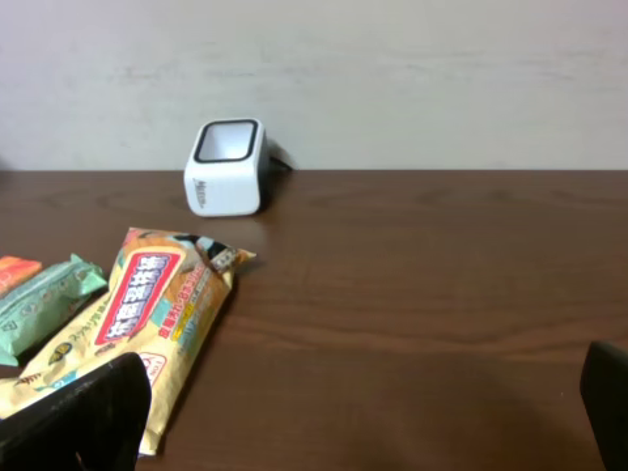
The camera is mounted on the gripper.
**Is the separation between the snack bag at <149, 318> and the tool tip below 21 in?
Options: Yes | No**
Yes

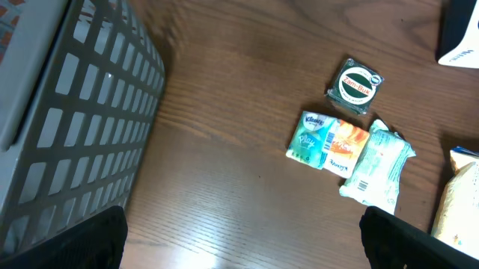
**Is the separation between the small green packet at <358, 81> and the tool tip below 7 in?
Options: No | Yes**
No

